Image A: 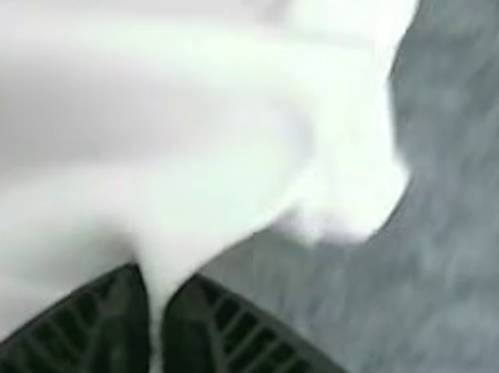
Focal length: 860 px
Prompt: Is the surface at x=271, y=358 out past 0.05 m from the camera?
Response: yes

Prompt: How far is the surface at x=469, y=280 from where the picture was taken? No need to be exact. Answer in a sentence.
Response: I'd estimate 0.17 m.

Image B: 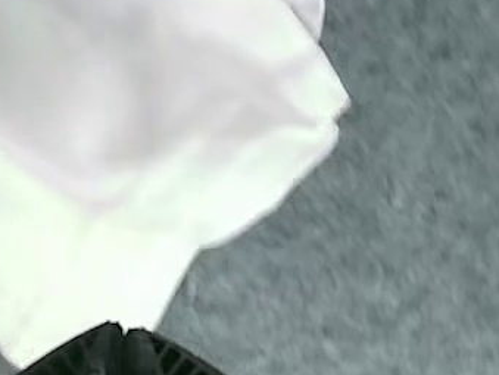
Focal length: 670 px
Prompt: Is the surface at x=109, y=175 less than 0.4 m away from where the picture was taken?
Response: yes

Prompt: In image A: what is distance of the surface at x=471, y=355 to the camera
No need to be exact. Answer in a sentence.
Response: The camera is 0.17 m from the surface at x=471, y=355.

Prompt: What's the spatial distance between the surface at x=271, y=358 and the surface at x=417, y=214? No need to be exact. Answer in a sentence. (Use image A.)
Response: It comes to 0.07 m.

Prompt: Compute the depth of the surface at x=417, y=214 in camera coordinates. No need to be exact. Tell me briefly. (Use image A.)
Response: Roughly 0.18 m.

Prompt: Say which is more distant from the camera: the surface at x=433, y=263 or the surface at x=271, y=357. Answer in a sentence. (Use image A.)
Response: It would be the surface at x=433, y=263.

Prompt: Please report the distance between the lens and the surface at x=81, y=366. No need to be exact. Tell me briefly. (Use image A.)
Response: Looks like 0.11 m.

